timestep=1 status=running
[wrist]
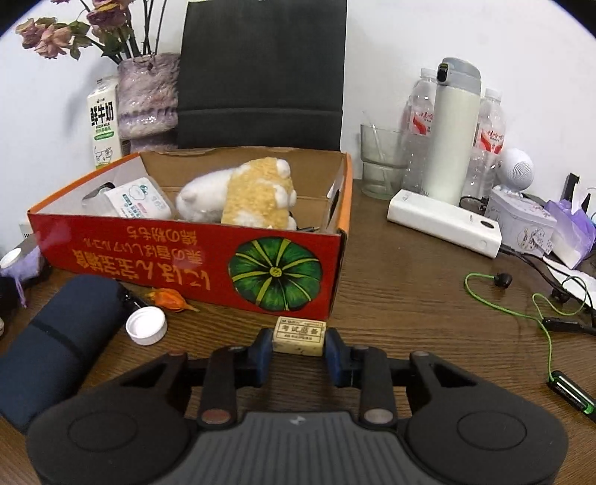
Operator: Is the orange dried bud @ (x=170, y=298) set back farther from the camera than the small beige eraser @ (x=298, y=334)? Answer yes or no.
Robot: Yes
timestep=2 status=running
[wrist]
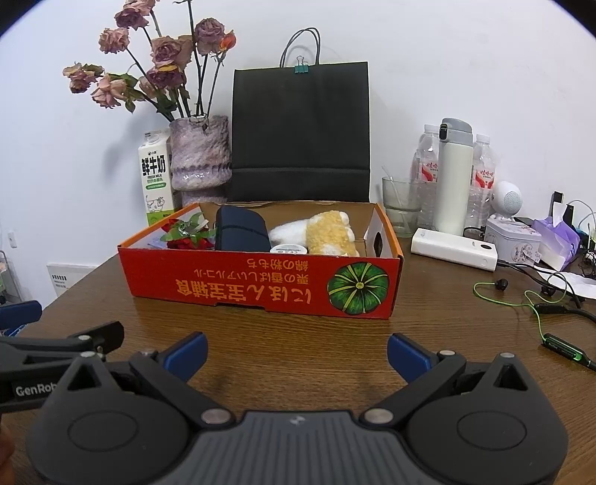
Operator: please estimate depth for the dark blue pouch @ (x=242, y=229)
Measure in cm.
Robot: 33.2 centimeters
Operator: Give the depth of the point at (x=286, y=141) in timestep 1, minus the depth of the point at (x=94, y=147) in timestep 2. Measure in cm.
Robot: -23.6 centimeters
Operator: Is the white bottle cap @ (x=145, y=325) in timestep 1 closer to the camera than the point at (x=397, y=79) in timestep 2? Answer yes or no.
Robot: Yes
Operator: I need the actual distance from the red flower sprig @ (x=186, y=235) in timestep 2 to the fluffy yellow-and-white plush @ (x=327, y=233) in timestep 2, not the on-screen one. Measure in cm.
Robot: 15.7 centimeters
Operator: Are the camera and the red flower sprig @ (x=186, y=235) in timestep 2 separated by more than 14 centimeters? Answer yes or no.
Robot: Yes
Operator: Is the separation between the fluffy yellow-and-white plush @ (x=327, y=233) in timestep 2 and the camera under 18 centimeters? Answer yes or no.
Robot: No
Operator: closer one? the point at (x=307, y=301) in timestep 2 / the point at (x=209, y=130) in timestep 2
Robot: The point at (x=307, y=301) in timestep 2
